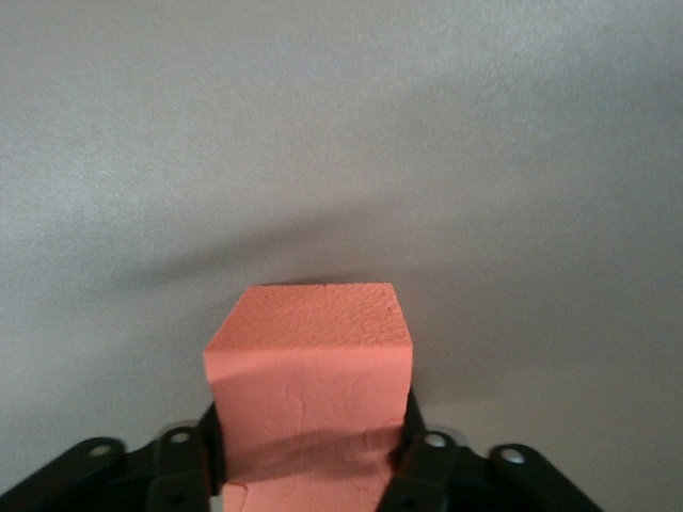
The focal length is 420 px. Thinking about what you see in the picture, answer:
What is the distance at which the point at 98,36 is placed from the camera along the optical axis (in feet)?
0.478

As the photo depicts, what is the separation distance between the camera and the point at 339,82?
0.149 metres

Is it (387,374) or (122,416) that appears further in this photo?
(122,416)

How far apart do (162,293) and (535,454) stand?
146 mm

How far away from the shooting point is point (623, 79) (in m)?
0.147

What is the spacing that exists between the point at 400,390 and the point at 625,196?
0.118 metres

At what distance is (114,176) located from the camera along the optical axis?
15.9cm

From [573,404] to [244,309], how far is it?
149mm

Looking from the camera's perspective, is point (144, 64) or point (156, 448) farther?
point (144, 64)

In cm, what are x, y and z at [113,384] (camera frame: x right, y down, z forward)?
(-10.3, 5.5, 18.3)

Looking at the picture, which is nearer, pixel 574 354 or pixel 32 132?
pixel 32 132

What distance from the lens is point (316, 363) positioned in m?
0.117

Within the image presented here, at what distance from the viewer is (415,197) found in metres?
0.159

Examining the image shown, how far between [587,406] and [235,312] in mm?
158

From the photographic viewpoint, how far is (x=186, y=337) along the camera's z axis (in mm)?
176

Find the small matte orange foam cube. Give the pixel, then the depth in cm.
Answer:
(311, 396), 12.0 cm

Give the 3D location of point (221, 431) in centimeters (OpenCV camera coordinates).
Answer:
(-3.7, 5.2, 12.5)

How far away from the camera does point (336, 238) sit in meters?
0.164
